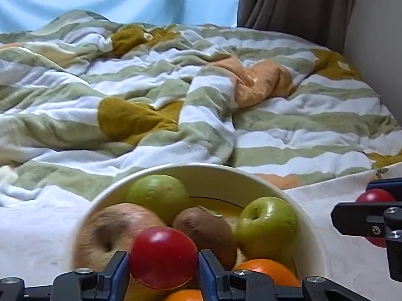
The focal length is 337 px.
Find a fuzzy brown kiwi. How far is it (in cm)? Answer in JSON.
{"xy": [204, 233], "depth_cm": 20.9}
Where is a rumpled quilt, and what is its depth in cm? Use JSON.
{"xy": [73, 93], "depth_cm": 67.8}
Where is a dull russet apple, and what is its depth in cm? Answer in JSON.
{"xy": [114, 233], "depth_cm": 20.3}
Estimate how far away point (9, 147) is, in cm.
59.7
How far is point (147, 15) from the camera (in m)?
1.254
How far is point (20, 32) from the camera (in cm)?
105.9
